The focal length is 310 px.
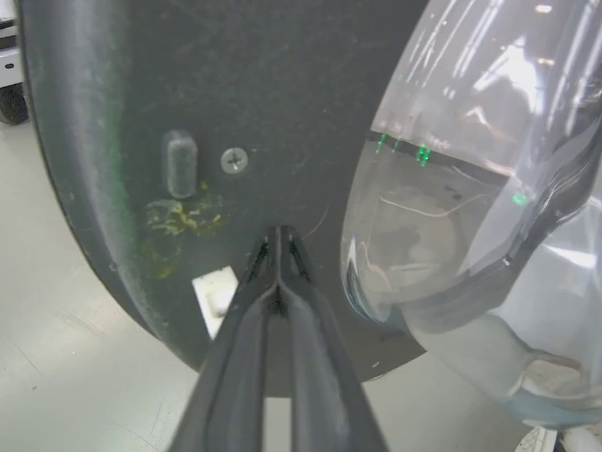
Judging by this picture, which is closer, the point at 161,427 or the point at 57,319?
the point at 161,427

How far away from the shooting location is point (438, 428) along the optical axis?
0.484 m

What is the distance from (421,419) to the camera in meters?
0.495

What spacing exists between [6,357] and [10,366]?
0.061 ft

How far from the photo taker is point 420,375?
54.5cm

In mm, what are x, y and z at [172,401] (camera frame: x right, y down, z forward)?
(-222, 303, 518)

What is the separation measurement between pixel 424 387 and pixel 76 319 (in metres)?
0.666

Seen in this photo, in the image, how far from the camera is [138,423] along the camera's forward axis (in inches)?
19.61

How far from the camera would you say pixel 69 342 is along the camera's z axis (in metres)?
0.561

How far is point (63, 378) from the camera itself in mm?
526

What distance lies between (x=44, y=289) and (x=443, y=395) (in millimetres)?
785

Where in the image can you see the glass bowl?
[515, 220]

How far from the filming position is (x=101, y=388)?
0.524m

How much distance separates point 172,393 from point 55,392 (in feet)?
0.679

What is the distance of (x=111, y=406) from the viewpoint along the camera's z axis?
509mm

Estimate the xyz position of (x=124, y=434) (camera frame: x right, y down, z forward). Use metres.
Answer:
(-0.289, 0.342, 0.484)
